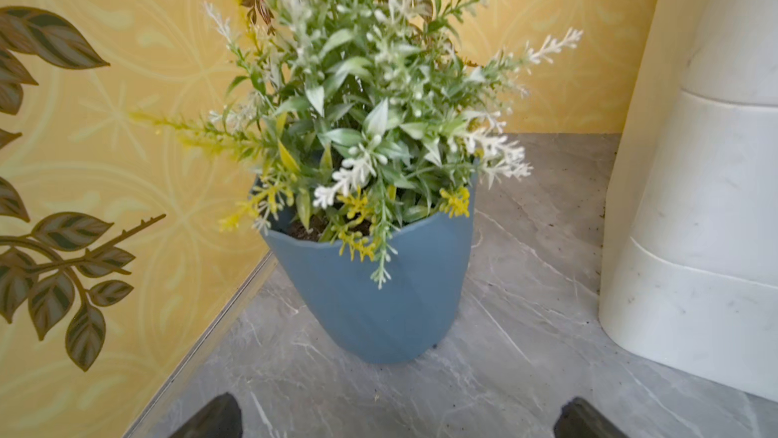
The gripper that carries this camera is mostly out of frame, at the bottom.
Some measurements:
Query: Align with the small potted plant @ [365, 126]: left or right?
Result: left
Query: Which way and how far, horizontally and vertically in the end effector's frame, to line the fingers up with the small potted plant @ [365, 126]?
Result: left 0.4 inches and up 2.5 inches
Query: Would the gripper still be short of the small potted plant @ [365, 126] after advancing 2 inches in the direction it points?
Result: yes
